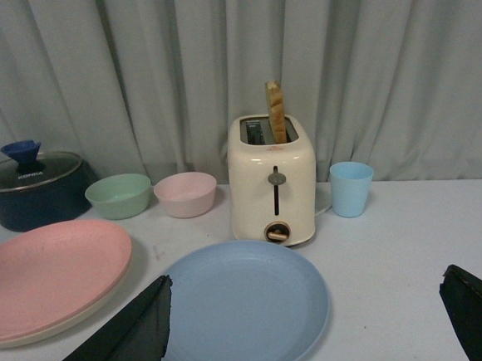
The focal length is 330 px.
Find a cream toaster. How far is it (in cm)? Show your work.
Position in the image: (272, 176)
Endpoints: (229, 180), (315, 180)
Size in the image = 315 - 229 = 86 px
Physical size ≈ 12.6 cm
Distance = focal length × physical size / size in the image = 330 × 12.6 / 86 = 48.3 cm
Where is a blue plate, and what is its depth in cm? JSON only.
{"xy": [250, 311], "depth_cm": 41.4}
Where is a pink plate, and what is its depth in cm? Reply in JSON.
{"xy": [61, 269], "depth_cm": 49.4}
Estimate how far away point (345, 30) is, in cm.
56.0
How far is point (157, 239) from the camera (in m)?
0.564
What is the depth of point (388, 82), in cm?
58.9
